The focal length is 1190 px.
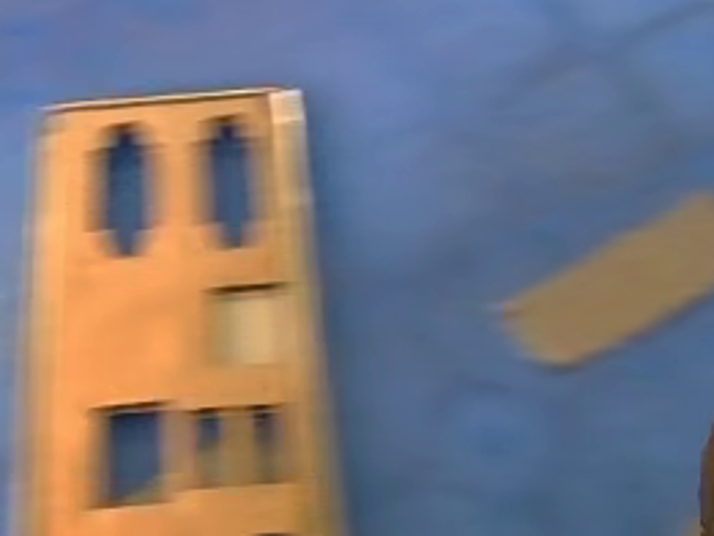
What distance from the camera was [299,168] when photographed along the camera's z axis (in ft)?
0.785

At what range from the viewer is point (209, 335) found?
0.709 feet

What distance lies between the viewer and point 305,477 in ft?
0.649

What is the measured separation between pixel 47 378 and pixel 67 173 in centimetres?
4.9

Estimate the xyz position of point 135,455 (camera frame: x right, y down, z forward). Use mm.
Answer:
(-39, 32, 202)

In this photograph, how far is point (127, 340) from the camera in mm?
215

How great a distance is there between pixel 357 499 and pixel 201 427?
0.098 feet

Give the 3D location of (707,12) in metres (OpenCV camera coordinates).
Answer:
(0.073, -0.054, 0.263)

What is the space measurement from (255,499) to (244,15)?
0.118 m

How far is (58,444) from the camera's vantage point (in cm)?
20.3

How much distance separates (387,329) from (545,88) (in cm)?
6.7

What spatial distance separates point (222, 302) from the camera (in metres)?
0.220

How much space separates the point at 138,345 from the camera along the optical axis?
215 mm

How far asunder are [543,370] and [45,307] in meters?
0.092

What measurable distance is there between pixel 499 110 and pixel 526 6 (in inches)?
1.22

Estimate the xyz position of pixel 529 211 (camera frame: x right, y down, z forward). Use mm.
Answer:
(32, -10, 232)

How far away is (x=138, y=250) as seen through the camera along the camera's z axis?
229 mm

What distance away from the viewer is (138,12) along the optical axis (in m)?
0.267
